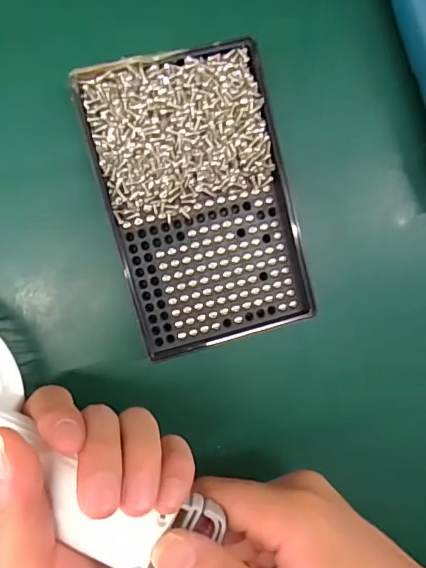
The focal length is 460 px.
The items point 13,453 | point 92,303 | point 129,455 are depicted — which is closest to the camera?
point 13,453

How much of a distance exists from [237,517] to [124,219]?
14.4 centimetres

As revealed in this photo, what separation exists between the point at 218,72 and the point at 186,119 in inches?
1.02

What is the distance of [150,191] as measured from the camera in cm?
22.6

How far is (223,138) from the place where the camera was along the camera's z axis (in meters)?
0.228

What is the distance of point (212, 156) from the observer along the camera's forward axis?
0.228 m

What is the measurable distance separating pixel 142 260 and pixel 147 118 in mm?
65

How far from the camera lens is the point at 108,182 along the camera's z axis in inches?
8.74

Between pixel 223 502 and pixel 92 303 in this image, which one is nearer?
pixel 223 502

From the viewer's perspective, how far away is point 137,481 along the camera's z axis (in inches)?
6.63

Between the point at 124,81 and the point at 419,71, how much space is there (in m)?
0.149

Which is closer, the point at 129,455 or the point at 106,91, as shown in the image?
the point at 129,455

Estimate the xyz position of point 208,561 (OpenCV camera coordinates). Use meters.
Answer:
(-0.002, 0.106, 0.169)

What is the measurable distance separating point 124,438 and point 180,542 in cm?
4.5

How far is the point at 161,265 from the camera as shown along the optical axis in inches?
9.15

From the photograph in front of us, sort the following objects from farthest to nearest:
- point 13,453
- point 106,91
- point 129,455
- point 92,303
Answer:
point 92,303 → point 106,91 → point 129,455 → point 13,453

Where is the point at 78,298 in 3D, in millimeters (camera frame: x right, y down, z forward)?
(-71, 7, 240)

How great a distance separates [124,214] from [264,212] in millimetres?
70

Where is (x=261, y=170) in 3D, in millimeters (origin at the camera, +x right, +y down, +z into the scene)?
(23, -55, 235)

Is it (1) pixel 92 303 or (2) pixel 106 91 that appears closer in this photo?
(2) pixel 106 91

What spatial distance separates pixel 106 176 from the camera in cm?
22.1

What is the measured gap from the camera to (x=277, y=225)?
24.2 centimetres

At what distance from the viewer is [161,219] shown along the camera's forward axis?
0.230 metres
